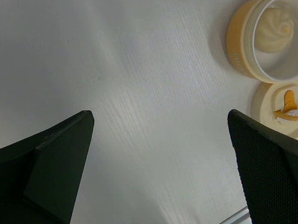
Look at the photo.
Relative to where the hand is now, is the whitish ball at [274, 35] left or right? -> right
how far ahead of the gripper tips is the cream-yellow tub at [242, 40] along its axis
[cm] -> 14.7 cm
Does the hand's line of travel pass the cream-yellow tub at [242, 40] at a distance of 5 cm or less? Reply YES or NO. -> NO
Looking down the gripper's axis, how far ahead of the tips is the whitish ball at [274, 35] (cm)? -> 15.7 cm
